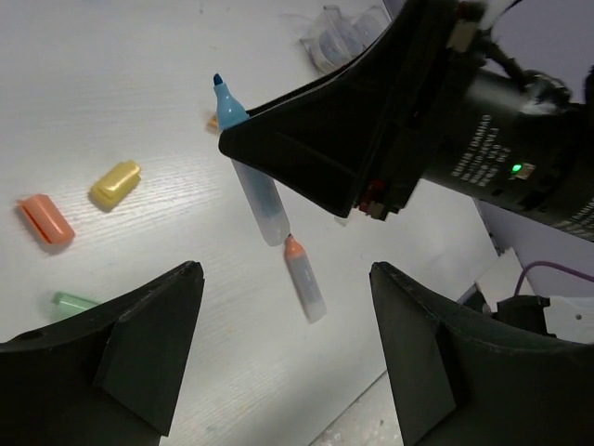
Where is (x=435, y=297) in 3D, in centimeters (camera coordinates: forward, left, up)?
(10.1, -3.8, -1.9)

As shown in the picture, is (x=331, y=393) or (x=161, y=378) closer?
(x=161, y=378)

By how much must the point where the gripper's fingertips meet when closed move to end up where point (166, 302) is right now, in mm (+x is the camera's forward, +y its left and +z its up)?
(-36, 36, -7)

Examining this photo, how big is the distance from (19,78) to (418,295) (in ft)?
1.197

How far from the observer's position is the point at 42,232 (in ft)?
0.893

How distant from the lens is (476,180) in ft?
0.527

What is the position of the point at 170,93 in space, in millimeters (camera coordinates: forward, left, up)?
(384, 138, 143)

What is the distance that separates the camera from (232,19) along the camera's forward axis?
470 millimetres

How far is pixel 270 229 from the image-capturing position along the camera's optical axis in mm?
220

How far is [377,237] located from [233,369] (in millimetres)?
274

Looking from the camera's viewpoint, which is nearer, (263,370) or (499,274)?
(263,370)

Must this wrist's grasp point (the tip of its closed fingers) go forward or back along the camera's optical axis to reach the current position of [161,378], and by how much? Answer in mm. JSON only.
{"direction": "back", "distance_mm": 41}

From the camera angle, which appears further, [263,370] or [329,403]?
[329,403]

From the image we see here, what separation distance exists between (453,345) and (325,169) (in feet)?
0.379

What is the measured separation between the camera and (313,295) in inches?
16.43

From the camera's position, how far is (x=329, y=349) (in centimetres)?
41.3

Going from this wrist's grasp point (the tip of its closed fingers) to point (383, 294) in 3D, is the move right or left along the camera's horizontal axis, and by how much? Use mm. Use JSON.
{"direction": "right", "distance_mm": 36}

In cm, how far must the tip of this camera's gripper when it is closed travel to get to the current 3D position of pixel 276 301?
24.9

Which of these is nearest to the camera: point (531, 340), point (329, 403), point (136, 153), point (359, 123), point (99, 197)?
point (531, 340)

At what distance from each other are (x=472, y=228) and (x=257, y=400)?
0.534 metres

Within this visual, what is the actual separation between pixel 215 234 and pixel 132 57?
20.1 cm

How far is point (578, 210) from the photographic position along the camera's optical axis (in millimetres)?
156

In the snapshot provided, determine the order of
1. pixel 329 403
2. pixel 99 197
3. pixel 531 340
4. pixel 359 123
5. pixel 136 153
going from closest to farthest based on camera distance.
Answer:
1. pixel 531 340
2. pixel 359 123
3. pixel 99 197
4. pixel 136 153
5. pixel 329 403

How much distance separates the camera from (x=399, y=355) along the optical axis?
0.111m

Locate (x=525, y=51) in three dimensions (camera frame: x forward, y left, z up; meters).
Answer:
(0.642, -0.404, 0.316)

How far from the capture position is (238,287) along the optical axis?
36.9cm

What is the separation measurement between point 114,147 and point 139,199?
54 mm
